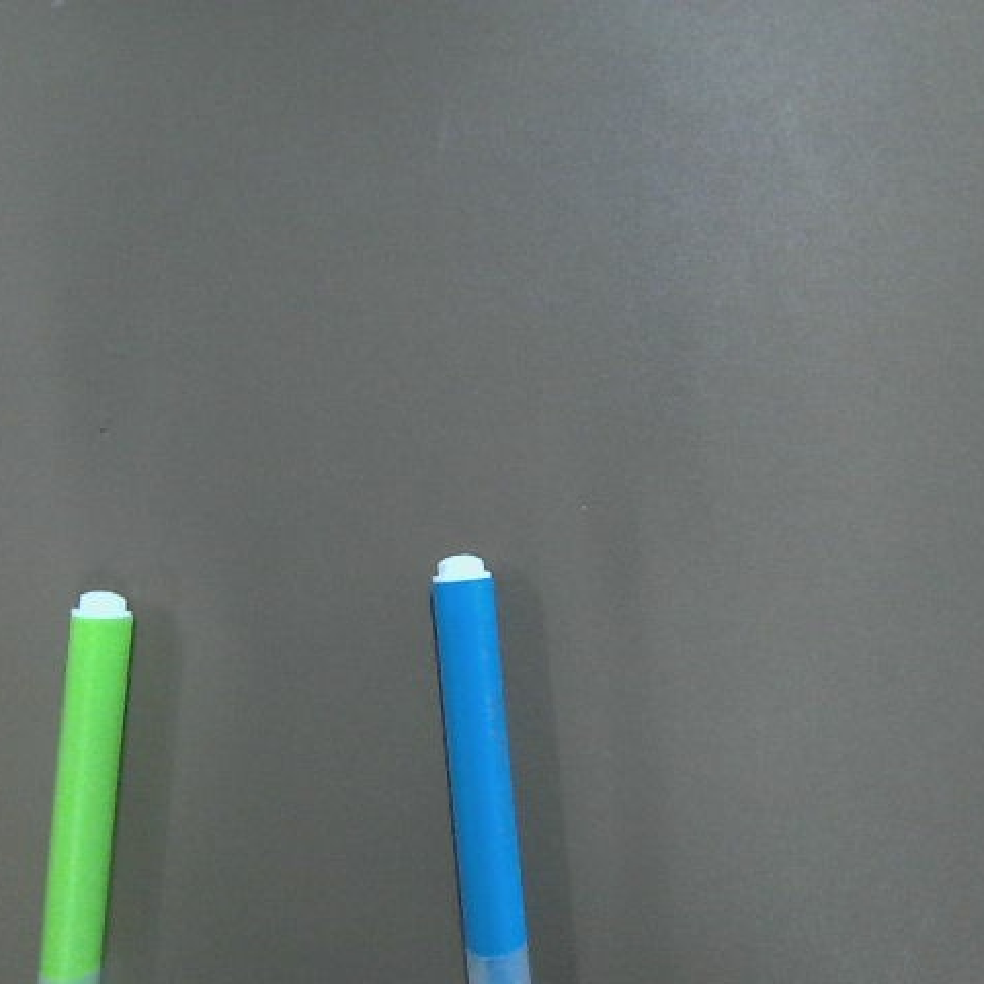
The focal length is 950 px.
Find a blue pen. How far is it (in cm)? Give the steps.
Pixel: (462, 585)
Opposite edges: (450, 773), (509, 768)
Size in pixels = sqrt((509 - 450)**2 + (773 - 768)**2) = 59 px
Real size ~ 1.5 cm
Depth = focal length * real size / size in pixels = 950 * 1.5 / 59 = 24.2 cm
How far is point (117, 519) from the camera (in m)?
0.263
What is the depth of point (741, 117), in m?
0.256
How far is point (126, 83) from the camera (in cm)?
27.4
